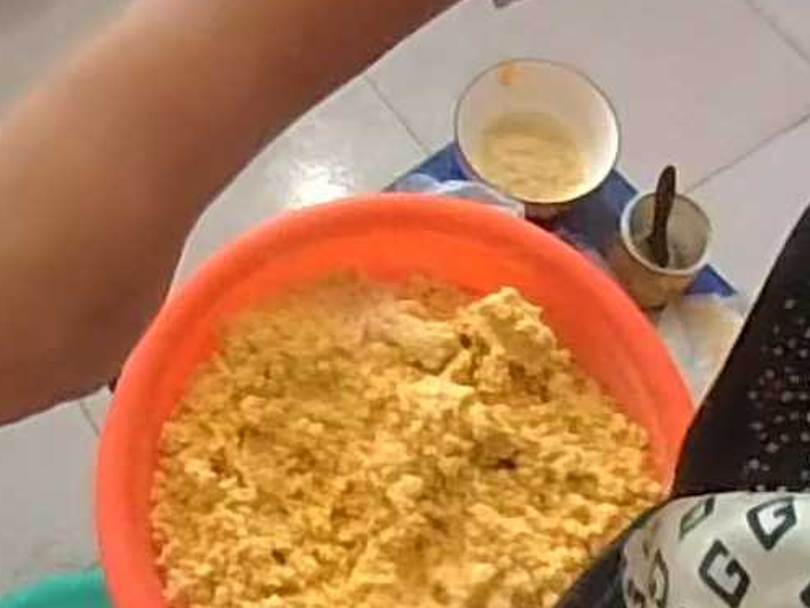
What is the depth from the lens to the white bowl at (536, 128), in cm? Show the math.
Edges: (454, 137), (619, 137)
Real size across the line of sight ≈ 15.5 cm
Size in the image = 619 - 454 = 165 px
Focal length ≈ 1090 px
Depth = focal length * real size / size in the image = 1090 * 15.5 / 165 = 102.4 cm
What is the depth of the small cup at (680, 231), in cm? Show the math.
Edges: (618, 234), (712, 234)
Real size across the line of sight ≈ 8.4 cm
Size in the image = 712 - 618 = 94 px
Depth = focal length * real size / size in the image = 1090 * 8.4 / 94 = 97.4 cm
